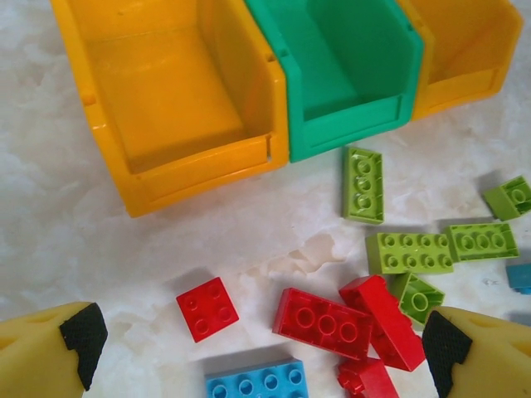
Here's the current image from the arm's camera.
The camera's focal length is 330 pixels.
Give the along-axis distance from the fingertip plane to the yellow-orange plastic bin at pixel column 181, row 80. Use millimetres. 230 mm.
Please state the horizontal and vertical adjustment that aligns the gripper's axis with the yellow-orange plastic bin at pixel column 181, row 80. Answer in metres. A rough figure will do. 0.07 m to the left; 0.04 m up.
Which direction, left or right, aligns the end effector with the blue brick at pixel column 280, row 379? Right.
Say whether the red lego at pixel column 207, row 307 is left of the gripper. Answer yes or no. Yes.
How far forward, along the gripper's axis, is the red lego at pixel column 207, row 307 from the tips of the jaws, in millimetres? 91 mm.
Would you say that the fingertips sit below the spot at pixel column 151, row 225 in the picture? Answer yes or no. Yes.
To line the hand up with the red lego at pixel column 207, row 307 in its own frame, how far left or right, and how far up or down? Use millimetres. 35 mm to the left; 83 mm down.
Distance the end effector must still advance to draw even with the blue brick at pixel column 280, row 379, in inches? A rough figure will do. 3 in.
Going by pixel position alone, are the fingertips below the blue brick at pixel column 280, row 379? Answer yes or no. No.
